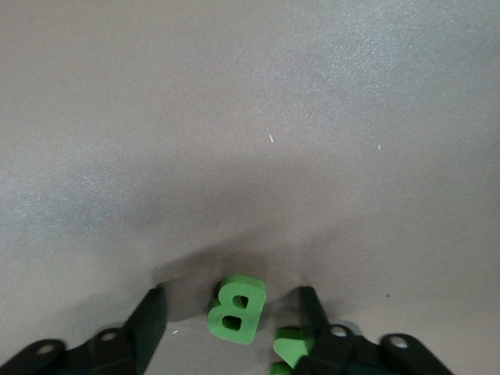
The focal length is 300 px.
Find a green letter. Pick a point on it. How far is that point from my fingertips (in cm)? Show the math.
Where the fingertips would meet: at (231, 298), depth ~ 16.4 cm
Green letter: at (233, 318), depth ~ 15.5 cm
Ahead = object depth - fingertip depth = 15.5 - 16.4 = -0.9 cm
Right of the fingertips ~ 0.1 cm
Down from the fingertips ~ 0.7 cm
Total distance = sqrt(ahead**2 + right**2 + down**2) = sqrt((-0.9)**2 + 0.1**2 + 0.7**2) = 1.1 cm
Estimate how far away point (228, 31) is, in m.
0.13
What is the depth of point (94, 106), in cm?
14.0
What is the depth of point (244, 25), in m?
0.13
